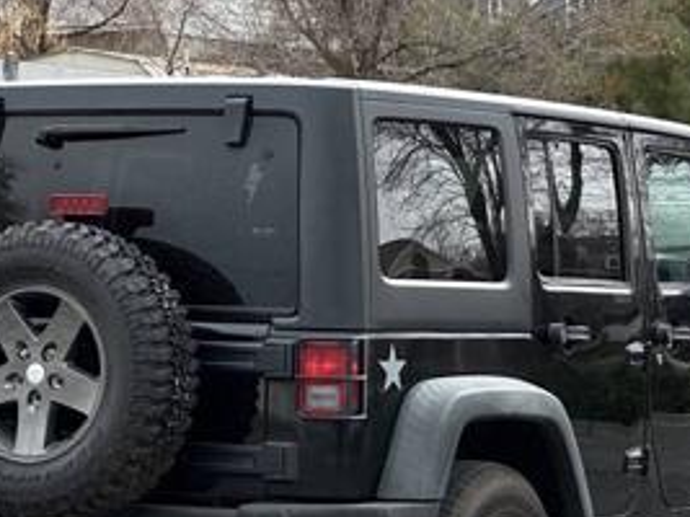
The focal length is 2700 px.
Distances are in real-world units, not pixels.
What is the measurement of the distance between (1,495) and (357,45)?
22629mm

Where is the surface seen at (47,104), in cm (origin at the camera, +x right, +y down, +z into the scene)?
(-91, -47, 830)

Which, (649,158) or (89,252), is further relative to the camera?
(649,158)

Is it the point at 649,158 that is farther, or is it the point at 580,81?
the point at 580,81

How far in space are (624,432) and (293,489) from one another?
1.69 meters

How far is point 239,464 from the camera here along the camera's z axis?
25.6 feet

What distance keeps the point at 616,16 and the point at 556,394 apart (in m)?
23.6

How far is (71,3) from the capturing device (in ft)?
165

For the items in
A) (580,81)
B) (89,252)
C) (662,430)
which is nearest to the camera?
(89,252)

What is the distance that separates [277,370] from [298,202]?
0.50 metres

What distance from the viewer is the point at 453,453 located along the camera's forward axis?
7886 mm

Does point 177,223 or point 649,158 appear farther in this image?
point 649,158

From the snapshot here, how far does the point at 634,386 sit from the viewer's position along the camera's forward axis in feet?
29.8

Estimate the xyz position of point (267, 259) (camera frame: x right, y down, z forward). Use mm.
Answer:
(-226, 4, 7886)

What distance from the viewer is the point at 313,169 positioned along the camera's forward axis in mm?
7876

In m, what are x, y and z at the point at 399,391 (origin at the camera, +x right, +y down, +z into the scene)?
(0.16, 0.39, 7.89)

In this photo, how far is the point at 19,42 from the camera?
41581 millimetres

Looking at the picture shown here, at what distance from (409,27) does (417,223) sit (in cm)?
2330

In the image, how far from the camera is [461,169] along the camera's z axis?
27.6 ft

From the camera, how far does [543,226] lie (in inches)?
345

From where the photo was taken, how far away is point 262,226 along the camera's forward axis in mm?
7920

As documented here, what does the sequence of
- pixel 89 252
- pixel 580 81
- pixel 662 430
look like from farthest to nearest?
1. pixel 580 81
2. pixel 662 430
3. pixel 89 252

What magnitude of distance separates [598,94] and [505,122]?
89.0ft
